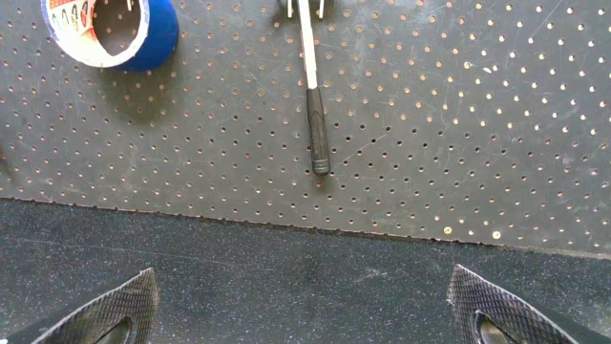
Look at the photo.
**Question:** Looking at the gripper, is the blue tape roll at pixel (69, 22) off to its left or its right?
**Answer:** Left

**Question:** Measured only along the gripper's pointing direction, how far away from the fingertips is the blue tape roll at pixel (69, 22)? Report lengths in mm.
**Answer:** 223 millimeters

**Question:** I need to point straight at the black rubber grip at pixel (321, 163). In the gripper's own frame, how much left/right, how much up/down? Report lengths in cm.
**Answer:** Right 1.4 centimeters; down 6.7 centimeters

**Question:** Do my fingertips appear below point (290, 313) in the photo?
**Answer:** No

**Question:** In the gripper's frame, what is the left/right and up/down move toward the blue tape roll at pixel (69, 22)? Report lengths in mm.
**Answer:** Left 208 millimeters; up 63 millimeters

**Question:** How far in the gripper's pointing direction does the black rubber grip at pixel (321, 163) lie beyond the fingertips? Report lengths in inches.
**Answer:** 8.4 inches

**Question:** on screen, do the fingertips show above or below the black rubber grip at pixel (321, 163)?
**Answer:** Below

